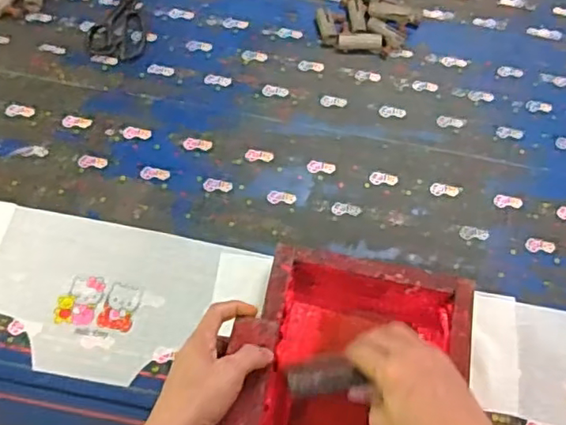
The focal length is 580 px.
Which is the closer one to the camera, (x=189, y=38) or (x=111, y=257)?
(x=111, y=257)

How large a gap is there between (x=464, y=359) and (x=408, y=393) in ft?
0.447

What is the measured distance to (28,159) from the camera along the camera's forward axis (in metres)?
0.693

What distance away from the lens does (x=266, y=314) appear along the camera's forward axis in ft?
1.893

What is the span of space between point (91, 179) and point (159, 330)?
20.3 cm

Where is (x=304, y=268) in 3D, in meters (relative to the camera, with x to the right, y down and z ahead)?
(0.024, 0.060, 0.628)

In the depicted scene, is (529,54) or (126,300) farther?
(529,54)

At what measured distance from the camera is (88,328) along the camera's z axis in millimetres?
608

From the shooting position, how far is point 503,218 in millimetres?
679

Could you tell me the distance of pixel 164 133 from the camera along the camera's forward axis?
2.351 feet

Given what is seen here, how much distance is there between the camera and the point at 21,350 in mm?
598

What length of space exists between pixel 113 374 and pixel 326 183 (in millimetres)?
312

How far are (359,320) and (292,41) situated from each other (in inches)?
15.79

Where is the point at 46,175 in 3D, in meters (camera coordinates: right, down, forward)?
(-0.275, -0.043, 0.685)

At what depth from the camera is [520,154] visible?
0.722 metres

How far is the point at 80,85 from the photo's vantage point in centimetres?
74.3

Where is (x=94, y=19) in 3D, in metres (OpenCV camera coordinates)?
(-0.256, -0.263, 0.794)

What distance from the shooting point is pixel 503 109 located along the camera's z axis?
752 mm

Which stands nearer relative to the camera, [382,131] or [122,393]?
[122,393]

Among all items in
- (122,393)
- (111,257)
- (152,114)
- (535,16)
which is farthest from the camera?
(535,16)

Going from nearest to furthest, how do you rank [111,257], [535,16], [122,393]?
[122,393], [111,257], [535,16]

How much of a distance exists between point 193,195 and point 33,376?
0.249 metres

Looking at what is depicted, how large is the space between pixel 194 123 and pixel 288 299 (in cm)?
26.0
